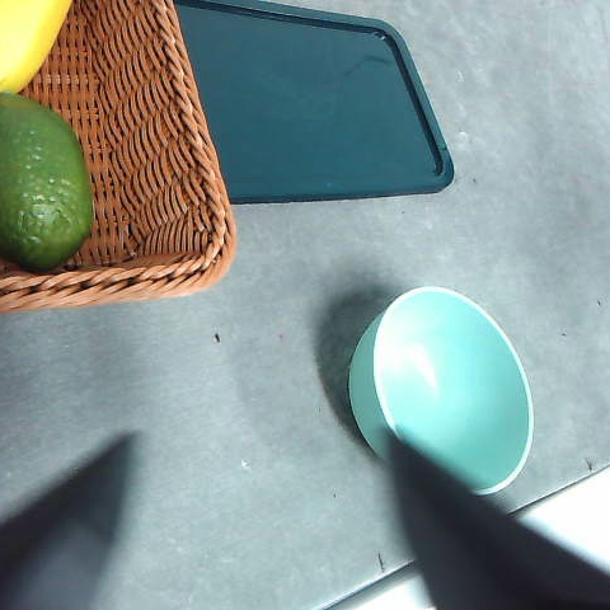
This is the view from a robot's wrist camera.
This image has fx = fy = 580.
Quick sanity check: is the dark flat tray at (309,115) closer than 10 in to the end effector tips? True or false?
False.
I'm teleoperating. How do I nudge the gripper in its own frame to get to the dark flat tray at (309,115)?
It's 1.4 in right, 2.1 in up and 13.7 in forward in the gripper's frame.
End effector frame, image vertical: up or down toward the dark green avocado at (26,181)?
I'd say up.
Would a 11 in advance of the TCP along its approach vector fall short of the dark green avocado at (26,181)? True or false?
False.
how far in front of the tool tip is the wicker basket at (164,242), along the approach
7.5 in along the approach axis.
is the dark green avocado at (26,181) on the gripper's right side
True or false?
False.
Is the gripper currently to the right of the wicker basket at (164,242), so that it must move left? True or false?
True.
